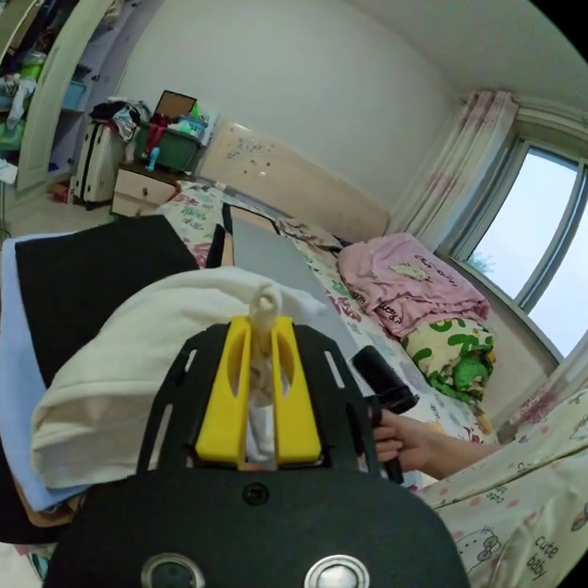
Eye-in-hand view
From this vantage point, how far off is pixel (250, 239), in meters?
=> about 1.311 m
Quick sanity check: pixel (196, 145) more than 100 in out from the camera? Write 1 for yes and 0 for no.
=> 0
